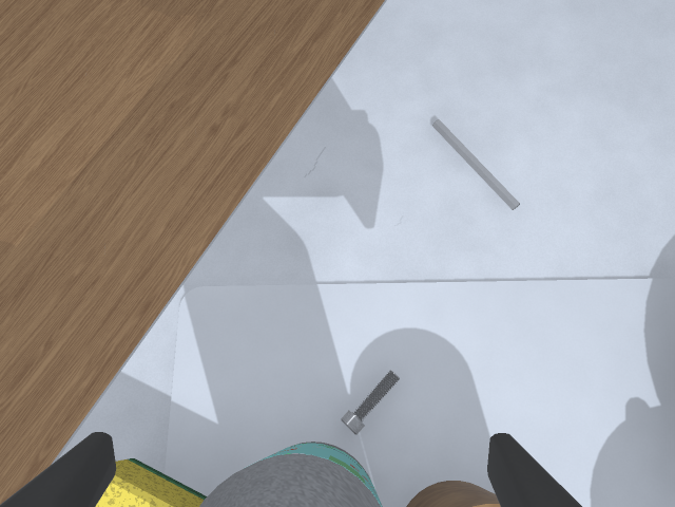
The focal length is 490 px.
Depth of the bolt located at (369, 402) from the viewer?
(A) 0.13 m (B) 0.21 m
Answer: B
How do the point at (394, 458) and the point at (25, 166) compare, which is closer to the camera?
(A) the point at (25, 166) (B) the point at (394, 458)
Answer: B
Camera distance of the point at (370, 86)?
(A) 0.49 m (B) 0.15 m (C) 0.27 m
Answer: C
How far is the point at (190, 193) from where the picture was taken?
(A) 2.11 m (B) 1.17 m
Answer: B
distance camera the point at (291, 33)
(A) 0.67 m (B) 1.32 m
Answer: B
